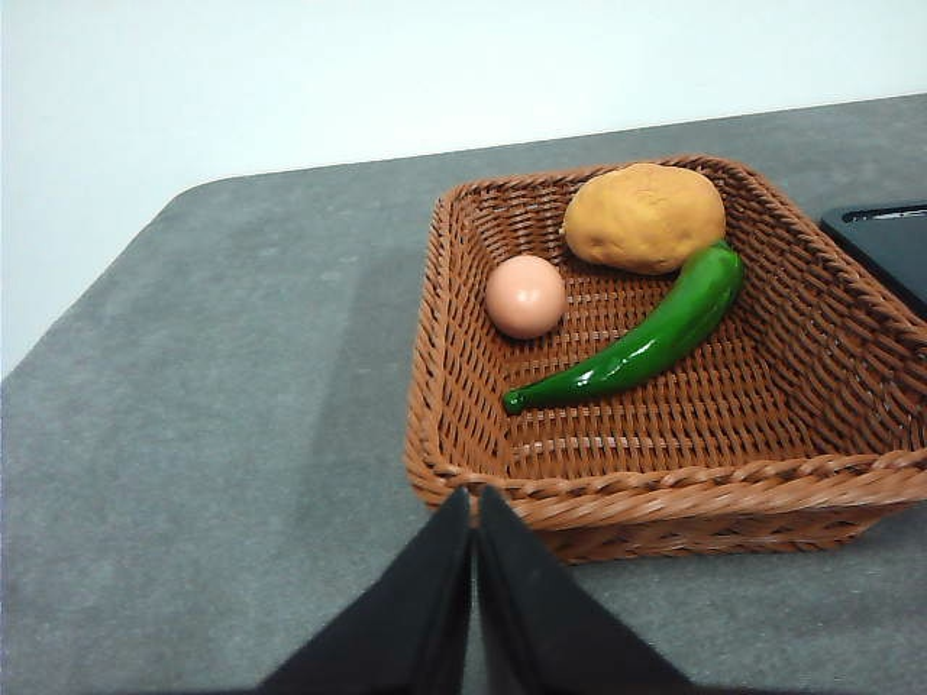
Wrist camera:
To pick up the rough orange-yellow fruit located at 645,217, how wide is it across? -> 0.091 metres
To pick up the pale pink fruit located at 525,297, how wide is it across? -> 0.042 metres
Need depth of the pale pink fruit located at 525,297 from the camera. -> 0.337 metres
Now determine: the shiny green pepper located at 638,346 or the rough orange-yellow fruit located at 645,217, which is farther from the camera? -> the rough orange-yellow fruit
